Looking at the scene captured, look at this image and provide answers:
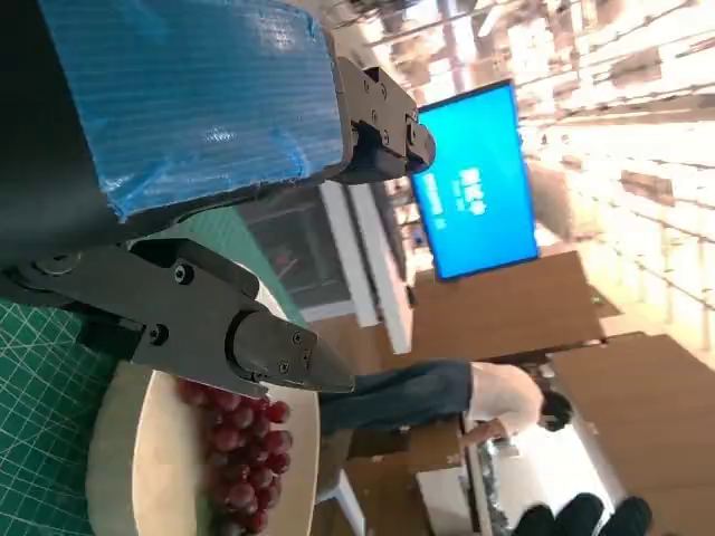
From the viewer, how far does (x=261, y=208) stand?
1.53m

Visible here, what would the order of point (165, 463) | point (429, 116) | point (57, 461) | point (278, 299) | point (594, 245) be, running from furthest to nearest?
point (594, 245) → point (429, 116) → point (278, 299) → point (165, 463) → point (57, 461)

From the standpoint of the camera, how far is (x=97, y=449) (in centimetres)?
23.0

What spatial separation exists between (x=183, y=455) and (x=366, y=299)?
44.36 inches

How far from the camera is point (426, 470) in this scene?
2.28 meters

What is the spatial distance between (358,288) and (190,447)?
1102 millimetres

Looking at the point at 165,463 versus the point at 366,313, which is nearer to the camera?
the point at 165,463

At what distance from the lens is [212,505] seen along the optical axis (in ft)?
1.08

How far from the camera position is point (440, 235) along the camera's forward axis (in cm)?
137.0

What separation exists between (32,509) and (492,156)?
4.175 ft

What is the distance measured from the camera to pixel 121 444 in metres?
0.22

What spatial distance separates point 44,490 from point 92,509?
26mm

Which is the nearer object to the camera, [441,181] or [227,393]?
[227,393]

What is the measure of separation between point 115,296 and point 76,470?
0.702ft

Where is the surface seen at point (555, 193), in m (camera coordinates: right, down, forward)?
(2.231, -0.861, 4.870)

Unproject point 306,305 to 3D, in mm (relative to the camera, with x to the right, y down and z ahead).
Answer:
(-182, 127, 1617)

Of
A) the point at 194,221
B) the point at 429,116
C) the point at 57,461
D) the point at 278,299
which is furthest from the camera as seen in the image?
the point at 429,116

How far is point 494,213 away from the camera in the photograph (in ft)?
4.34

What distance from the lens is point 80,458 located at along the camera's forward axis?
0.766 feet

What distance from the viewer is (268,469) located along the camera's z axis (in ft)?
1.11

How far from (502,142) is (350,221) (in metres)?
0.49

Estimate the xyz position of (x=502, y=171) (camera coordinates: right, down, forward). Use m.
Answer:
(0.427, -0.290, 1.276)

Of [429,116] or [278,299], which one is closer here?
[278,299]
